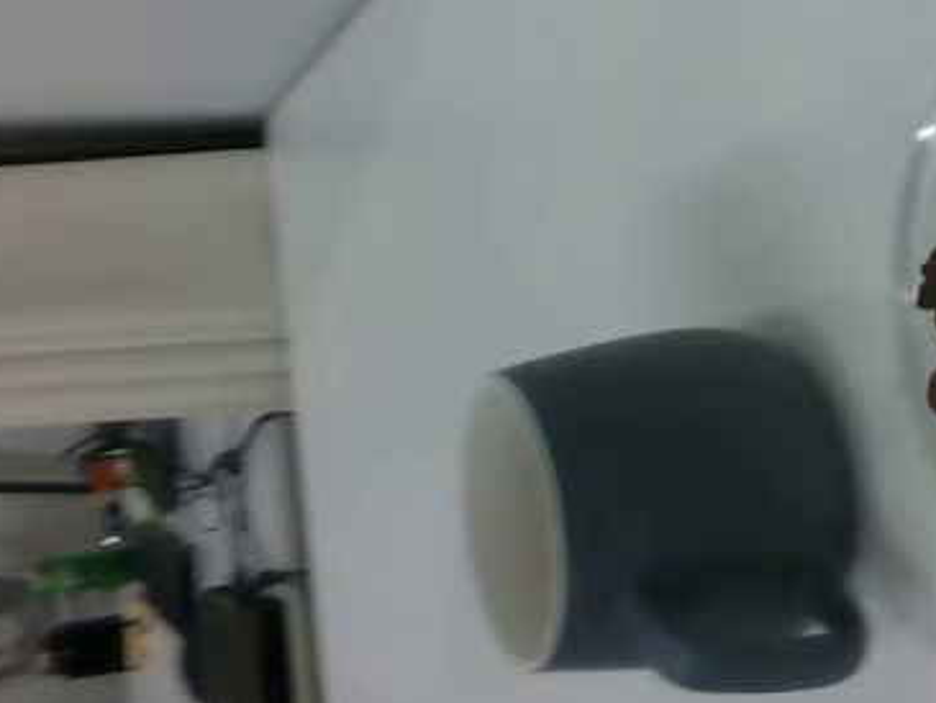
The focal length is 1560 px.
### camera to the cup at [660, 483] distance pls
approximately 382 mm

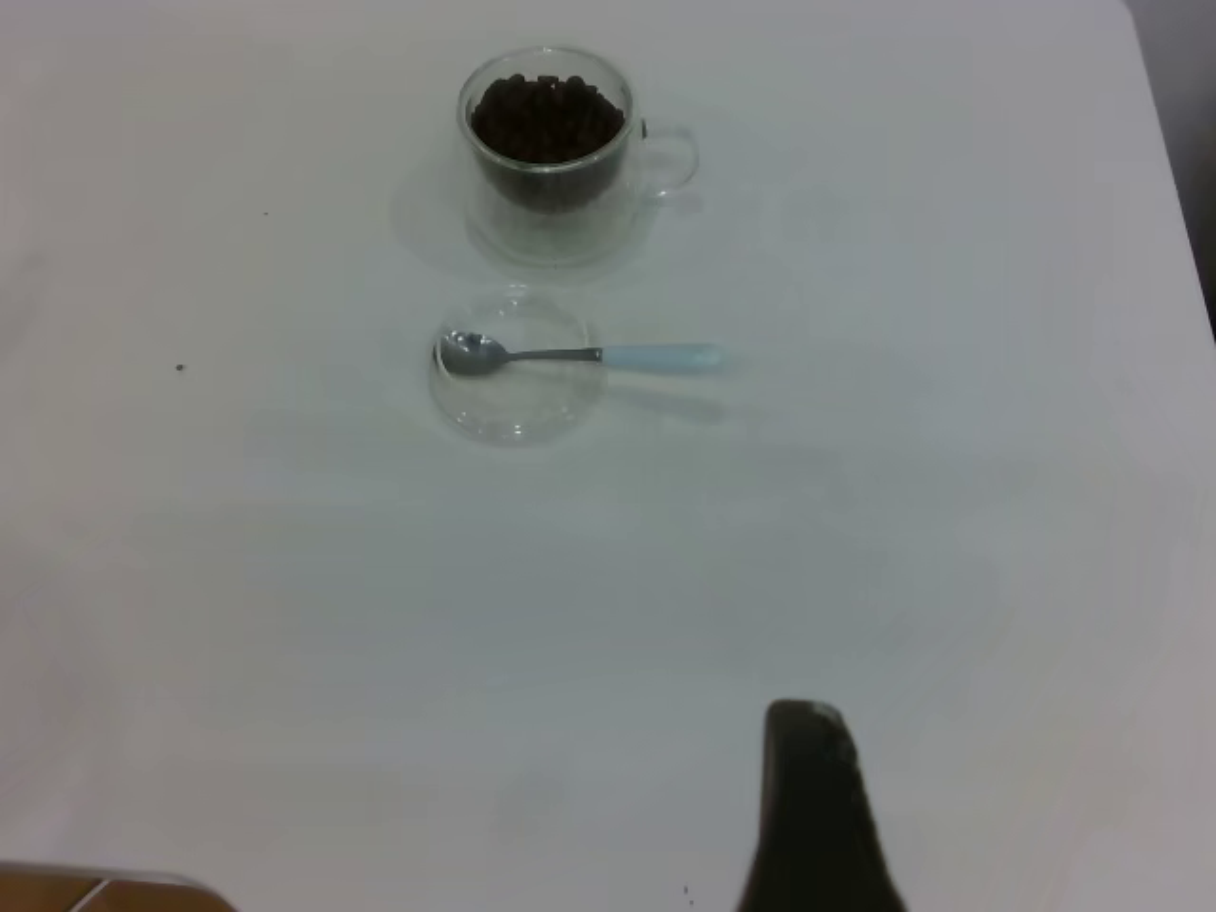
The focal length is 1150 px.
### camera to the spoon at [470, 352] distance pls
approximately 570 mm

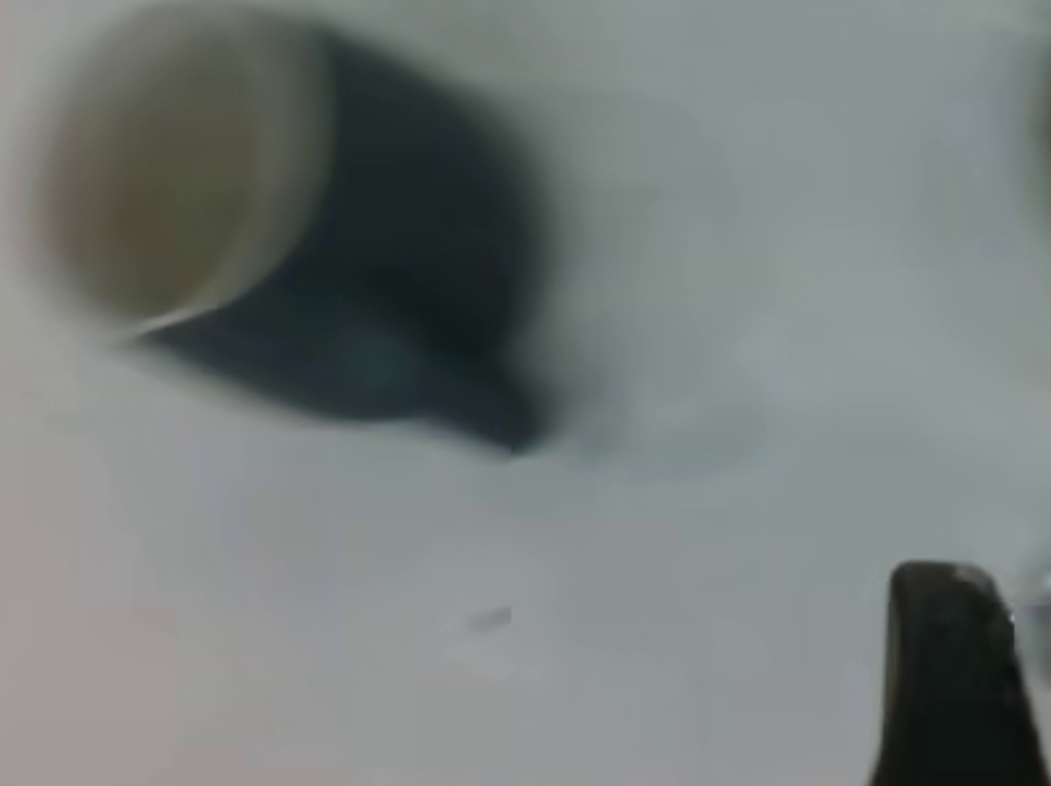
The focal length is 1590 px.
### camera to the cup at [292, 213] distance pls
approximately 309 mm

